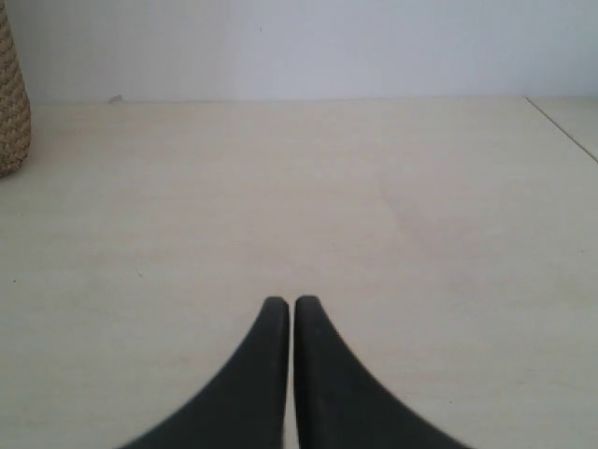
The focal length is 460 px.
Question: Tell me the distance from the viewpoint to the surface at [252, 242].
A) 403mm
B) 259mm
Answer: A

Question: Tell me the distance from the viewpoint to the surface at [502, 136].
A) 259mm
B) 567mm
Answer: B

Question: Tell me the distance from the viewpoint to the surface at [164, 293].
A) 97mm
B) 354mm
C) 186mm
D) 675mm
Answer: B

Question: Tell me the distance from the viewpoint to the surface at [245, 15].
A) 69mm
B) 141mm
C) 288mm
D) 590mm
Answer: D

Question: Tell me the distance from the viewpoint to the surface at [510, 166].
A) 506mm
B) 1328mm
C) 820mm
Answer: A

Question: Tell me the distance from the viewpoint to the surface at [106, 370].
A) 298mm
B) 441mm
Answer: A

